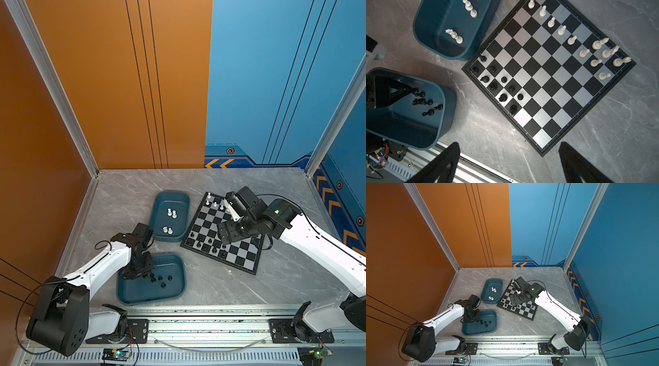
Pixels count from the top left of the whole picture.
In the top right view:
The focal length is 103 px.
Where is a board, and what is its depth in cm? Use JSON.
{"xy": [540, 82], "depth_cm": 27.1}
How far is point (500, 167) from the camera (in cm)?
30.3
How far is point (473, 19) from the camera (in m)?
0.31
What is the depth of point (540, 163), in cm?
29.0
